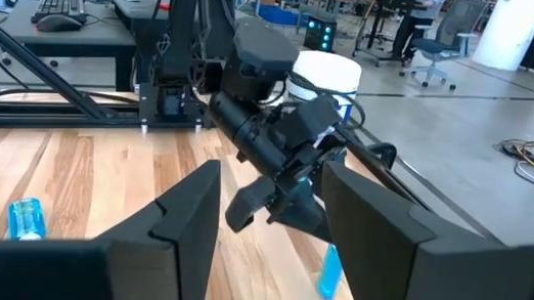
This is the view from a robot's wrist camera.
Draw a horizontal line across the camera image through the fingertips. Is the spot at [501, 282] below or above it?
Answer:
Below
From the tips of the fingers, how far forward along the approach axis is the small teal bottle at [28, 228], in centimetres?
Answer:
21.8 centimetres
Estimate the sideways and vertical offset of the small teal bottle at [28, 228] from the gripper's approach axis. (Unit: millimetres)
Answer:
Left by 258 millimetres and down by 202 millimetres
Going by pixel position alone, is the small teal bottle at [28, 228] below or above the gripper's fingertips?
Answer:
Below
